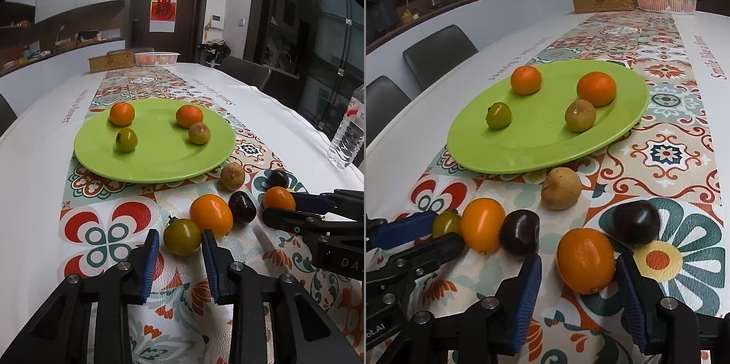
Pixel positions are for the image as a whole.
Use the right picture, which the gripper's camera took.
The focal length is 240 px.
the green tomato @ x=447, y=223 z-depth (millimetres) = 143
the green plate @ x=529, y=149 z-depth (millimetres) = 195
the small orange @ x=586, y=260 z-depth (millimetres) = 109
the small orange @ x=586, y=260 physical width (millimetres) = 29
